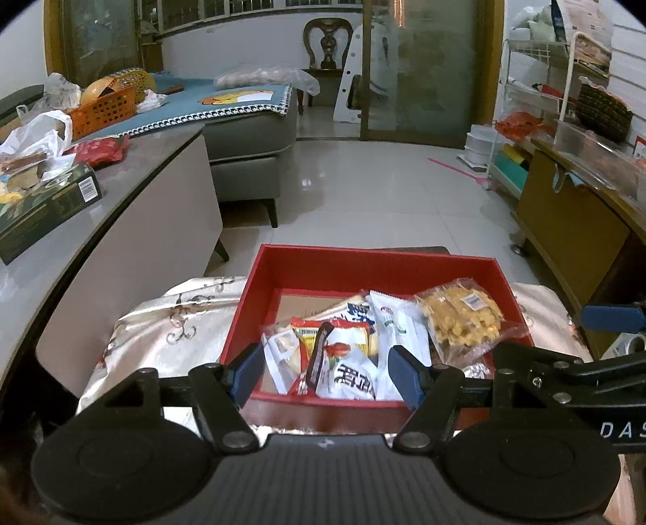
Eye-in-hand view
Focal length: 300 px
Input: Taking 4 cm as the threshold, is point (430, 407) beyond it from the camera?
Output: yes
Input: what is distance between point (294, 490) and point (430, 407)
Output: That's roughly 4.5 cm.
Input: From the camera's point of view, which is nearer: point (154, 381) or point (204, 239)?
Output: Should be point (154, 381).
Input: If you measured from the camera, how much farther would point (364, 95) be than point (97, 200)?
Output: It's 119.7 cm deeper.
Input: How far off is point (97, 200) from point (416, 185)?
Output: They're about 117.4 cm apart.
